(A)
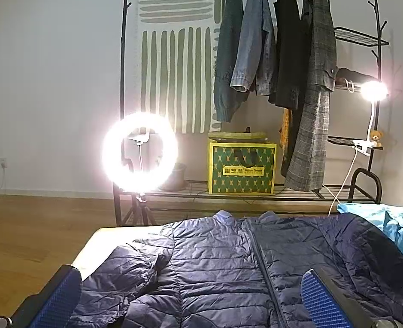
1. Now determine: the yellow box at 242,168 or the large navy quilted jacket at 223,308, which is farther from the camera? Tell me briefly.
I'd go with the yellow box.
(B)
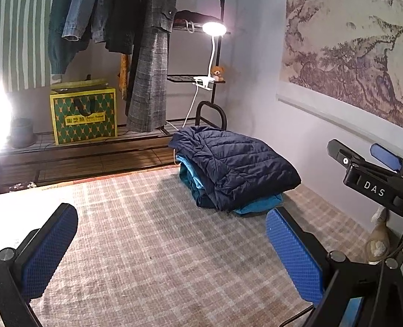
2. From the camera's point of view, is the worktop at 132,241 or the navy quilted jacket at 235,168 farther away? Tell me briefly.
the navy quilted jacket
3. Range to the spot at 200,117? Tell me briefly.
The depth is 1.6 metres.
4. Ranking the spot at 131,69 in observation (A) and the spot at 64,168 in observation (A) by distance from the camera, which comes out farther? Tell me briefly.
I'd go with the spot at 64,168 in observation (A).
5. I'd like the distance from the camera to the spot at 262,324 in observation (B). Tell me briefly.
Roughly 0.3 metres from the viewpoint.
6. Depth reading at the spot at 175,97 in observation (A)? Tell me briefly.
1.3 metres or so.
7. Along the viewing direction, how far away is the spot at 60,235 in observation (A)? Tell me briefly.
1.3 metres, roughly.
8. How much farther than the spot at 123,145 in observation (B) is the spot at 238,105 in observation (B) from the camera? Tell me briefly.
My estimate is 0.3 metres.
